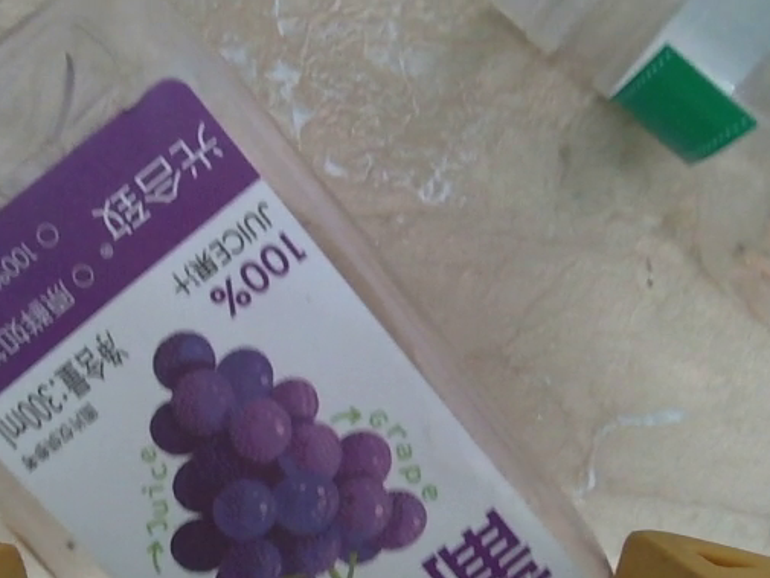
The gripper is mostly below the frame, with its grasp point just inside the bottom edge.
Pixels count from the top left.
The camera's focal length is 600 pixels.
1. Lining up with the green-edged label — what's the left/right and up/down move for the gripper?
6.0 cm right, 6.7 cm up.
2. How far is the green-edged label in front of your fingers, counting only the direction they point?
About 3.4 cm.
